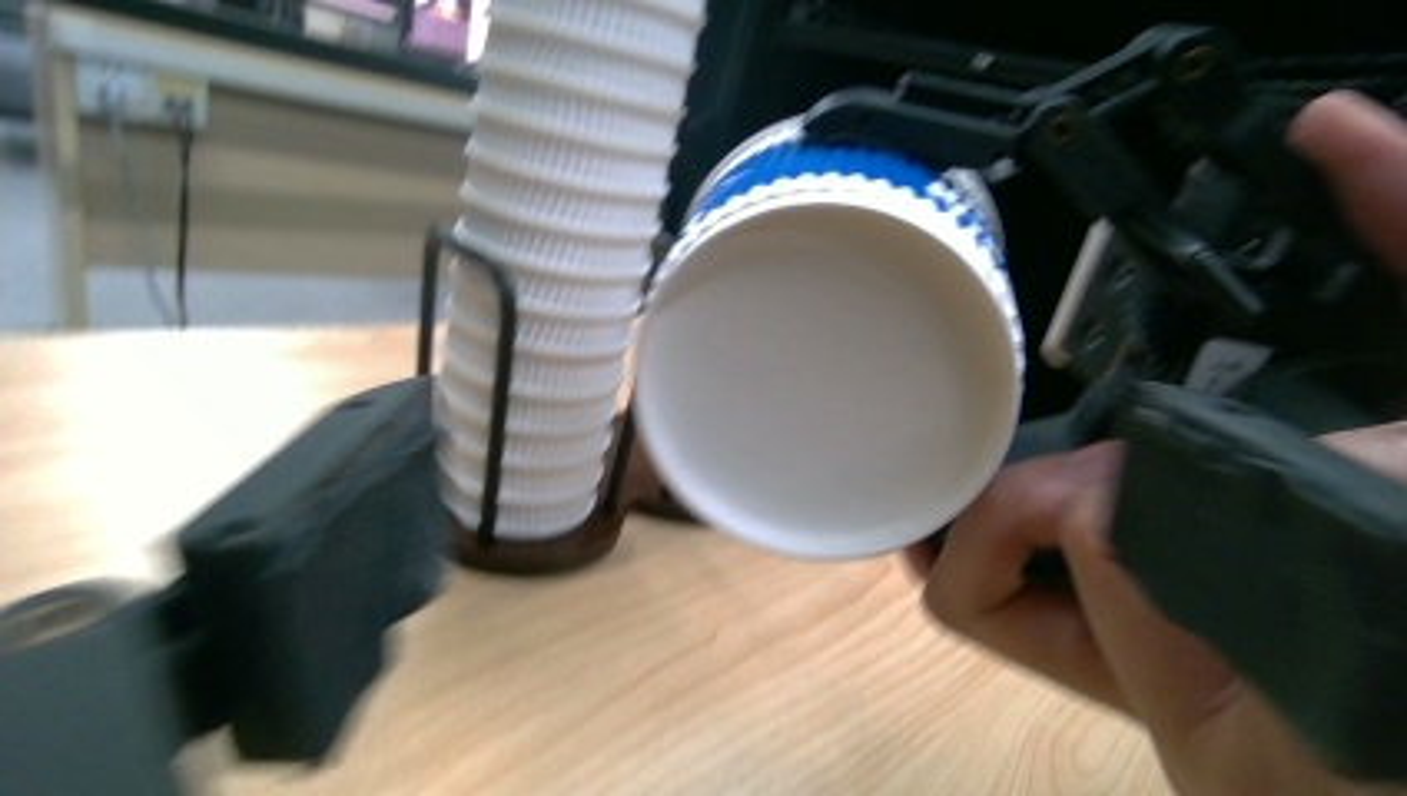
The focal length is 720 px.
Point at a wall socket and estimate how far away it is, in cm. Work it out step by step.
Position in the image: (157, 97)
Edges: (139, 125), (145, 69)
Size in the image = sqrt((145 - 139)^2 + (125 - 69)^2) = 56 px
True size: about 9.0 cm
Depth = focal length * true size / size in the image = 720 * 9.0 / 56 = 115.7 cm
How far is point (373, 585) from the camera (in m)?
0.074
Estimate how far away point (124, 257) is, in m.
1.253
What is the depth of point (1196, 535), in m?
0.080
